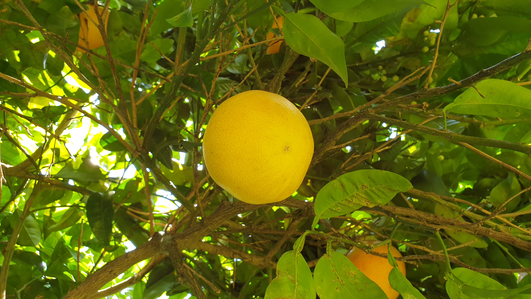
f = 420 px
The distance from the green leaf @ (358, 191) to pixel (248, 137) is 12 cm.
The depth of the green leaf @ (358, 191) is 38 cm.
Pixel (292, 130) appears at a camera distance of 43 cm.
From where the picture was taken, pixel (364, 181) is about 38 cm away.
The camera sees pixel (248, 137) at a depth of 42 cm.
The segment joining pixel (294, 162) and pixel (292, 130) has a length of 3 cm.
